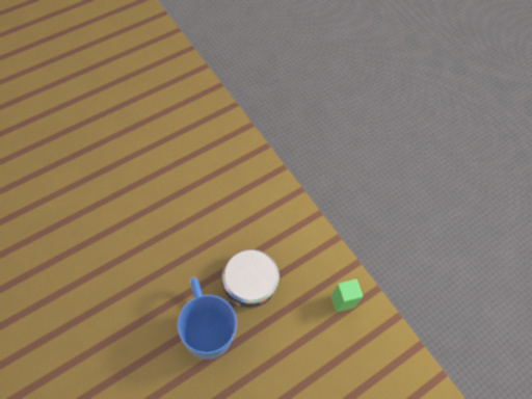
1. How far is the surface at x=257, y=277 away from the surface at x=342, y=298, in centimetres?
12.9
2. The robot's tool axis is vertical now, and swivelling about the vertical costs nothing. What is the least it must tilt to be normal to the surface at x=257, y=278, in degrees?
0
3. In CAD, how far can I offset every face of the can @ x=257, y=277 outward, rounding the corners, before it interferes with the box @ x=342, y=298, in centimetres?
8.5
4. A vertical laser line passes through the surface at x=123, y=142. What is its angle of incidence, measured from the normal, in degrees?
0
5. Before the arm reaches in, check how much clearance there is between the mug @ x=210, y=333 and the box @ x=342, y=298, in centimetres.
15.7
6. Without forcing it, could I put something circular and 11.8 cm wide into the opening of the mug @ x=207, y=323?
no
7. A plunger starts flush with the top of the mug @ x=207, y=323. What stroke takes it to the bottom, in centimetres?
6.5
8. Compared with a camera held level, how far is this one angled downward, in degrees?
63
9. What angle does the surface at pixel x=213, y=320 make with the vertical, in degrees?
90
